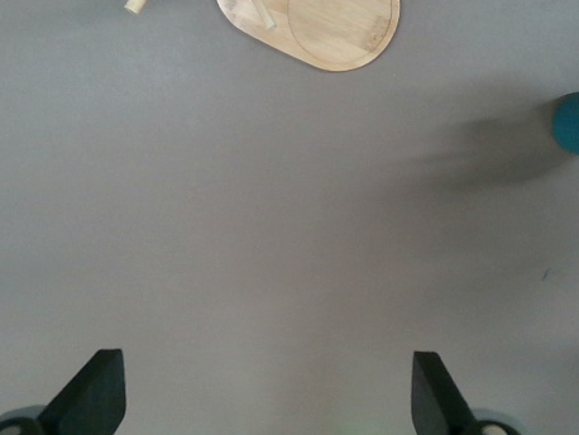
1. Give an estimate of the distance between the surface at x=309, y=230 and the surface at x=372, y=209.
Approx. 0.085 m
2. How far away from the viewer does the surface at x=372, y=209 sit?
Approx. 0.623 m
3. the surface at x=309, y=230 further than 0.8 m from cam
No
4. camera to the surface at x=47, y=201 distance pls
Approx. 0.637 m
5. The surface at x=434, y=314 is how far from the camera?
Approx. 0.661 m
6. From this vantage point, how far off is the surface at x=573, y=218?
Approx. 0.616 m
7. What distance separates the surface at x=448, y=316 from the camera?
Approx. 0.661 m
